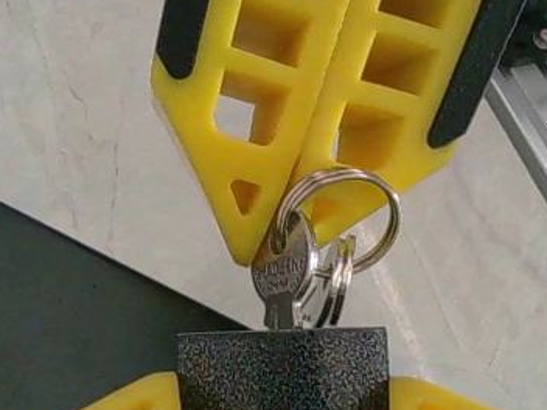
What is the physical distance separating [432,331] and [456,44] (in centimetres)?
23.9

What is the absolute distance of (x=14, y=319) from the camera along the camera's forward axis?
112 mm

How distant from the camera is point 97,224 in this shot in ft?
1.01

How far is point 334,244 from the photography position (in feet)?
0.35

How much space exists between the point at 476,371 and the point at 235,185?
24.5 cm

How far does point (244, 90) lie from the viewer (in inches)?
3.89

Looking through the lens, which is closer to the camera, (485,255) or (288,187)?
(288,187)

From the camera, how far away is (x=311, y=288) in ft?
0.33

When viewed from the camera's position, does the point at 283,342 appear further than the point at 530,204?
No

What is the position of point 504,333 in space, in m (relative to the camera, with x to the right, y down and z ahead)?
(0.120, 0.066, 0.315)

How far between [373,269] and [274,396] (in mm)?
241

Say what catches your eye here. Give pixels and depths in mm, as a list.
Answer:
- key (286,272): 102 mm

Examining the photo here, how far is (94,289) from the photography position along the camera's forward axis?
11.6cm

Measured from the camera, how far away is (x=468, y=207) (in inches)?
13.68

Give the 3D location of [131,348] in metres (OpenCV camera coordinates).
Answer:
(-0.026, 0.026, 0.113)

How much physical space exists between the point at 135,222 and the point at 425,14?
0.781 feet

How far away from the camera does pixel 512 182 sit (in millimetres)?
360

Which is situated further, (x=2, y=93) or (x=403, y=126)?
(x=2, y=93)
